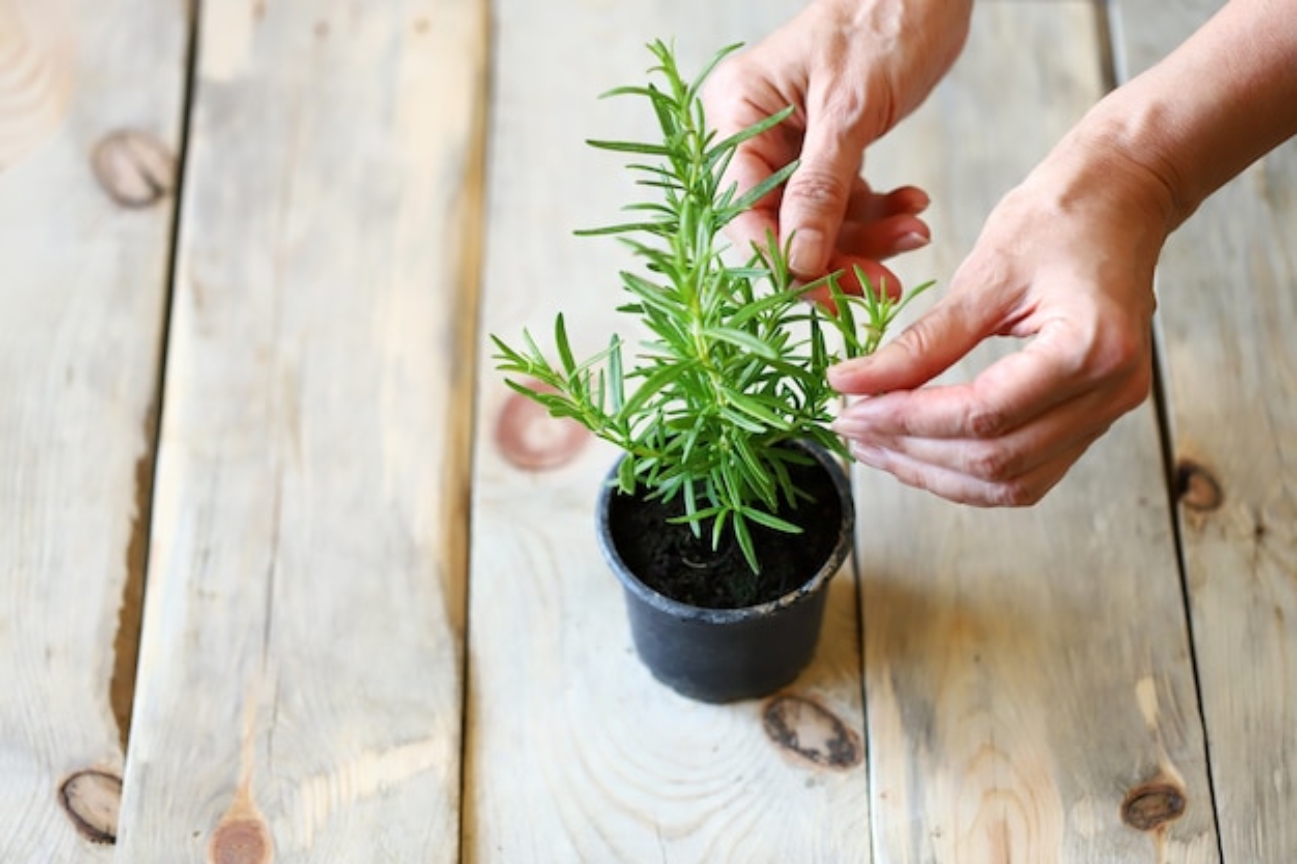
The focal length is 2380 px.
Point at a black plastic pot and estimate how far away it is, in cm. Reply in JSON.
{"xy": [730, 632], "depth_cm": 86.0}
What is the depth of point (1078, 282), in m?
0.76
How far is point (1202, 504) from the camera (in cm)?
95.2
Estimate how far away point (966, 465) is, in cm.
76.7
